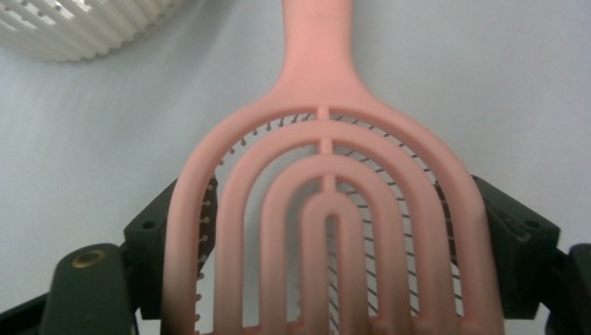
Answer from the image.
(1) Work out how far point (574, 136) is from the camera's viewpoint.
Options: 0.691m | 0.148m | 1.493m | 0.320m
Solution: 0.148m
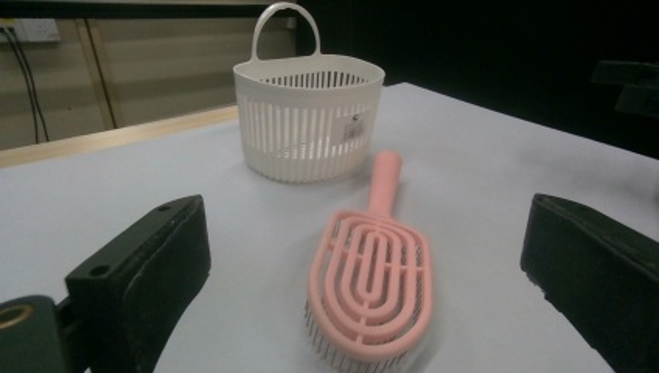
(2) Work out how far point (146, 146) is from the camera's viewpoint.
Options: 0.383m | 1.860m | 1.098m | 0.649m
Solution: 0.383m
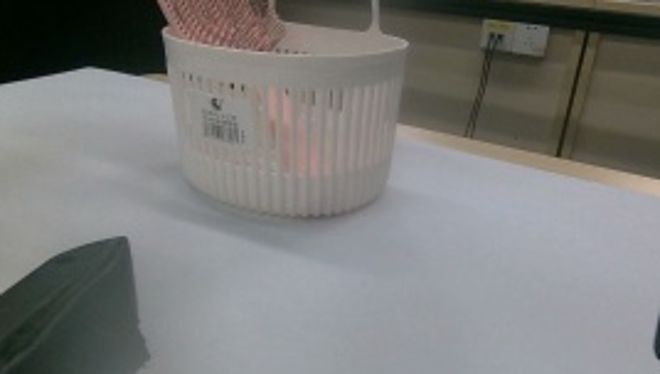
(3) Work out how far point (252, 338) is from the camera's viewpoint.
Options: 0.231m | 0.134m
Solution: 0.231m
